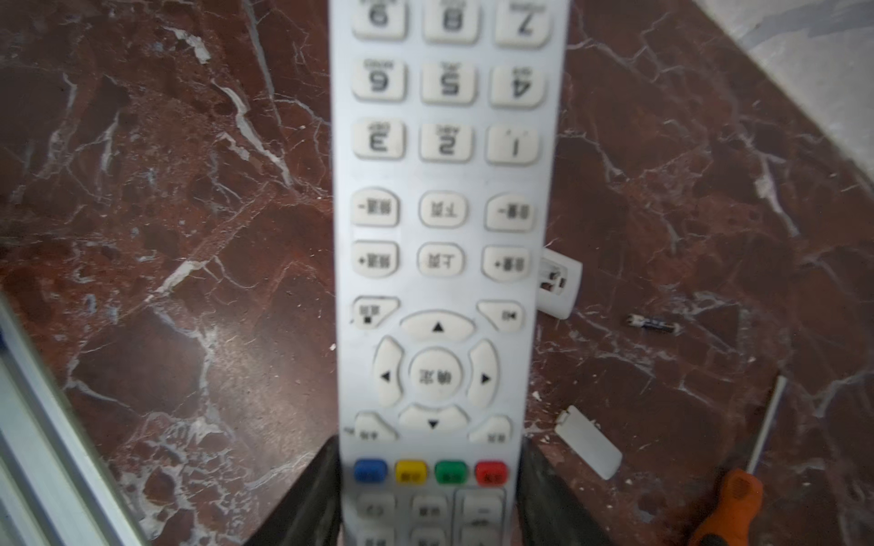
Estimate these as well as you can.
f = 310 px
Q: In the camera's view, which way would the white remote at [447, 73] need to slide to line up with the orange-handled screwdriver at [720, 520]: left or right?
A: right
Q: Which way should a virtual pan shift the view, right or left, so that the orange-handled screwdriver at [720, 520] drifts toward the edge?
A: left
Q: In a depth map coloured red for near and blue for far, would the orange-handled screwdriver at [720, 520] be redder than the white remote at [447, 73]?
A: no
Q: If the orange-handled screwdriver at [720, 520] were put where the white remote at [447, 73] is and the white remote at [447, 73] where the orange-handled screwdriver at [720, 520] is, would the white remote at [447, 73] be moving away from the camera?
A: yes
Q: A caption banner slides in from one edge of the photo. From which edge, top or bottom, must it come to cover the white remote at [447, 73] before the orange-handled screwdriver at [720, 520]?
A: top
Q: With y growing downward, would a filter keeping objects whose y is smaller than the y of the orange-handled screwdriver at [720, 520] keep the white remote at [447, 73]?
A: yes
